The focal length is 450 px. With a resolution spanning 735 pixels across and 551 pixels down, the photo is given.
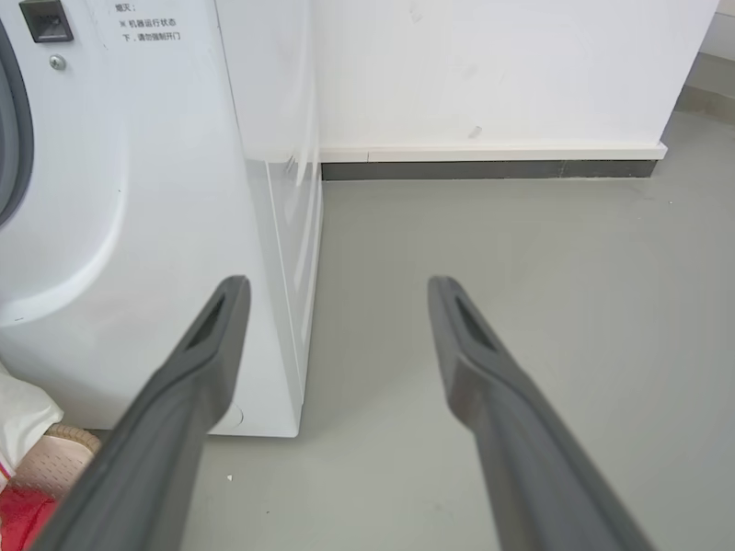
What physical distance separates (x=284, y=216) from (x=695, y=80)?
4.014 feet

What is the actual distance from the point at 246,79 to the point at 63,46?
10.3 centimetres

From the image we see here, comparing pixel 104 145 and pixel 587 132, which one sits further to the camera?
pixel 587 132

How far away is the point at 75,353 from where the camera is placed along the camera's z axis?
406mm

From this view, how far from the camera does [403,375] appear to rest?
627mm

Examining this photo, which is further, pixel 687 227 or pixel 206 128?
pixel 687 227

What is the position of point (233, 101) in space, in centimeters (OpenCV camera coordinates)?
(-7.5, -9.8, 24.6)

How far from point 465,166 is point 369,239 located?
270mm

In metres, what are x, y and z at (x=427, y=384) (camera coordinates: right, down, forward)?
(0.078, 0.145, 0.617)

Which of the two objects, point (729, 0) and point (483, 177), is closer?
point (483, 177)

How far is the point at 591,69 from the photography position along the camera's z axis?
80.6 cm

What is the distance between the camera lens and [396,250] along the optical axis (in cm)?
80.4

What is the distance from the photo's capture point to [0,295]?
1.233ft

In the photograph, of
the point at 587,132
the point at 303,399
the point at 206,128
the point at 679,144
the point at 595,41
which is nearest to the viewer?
the point at 206,128

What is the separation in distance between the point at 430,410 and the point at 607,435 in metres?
0.21

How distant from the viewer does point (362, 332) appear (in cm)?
67.8

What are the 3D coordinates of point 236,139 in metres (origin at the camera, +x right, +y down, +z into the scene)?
(-0.077, -0.080, 0.259)

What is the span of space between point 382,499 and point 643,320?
1.540 ft

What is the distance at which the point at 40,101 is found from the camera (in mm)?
256

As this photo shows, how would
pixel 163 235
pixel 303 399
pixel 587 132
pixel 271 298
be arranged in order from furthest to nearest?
pixel 587 132
pixel 303 399
pixel 271 298
pixel 163 235

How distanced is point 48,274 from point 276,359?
0.681 ft

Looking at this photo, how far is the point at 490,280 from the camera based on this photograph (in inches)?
29.79

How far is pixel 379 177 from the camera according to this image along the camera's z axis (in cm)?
95.1
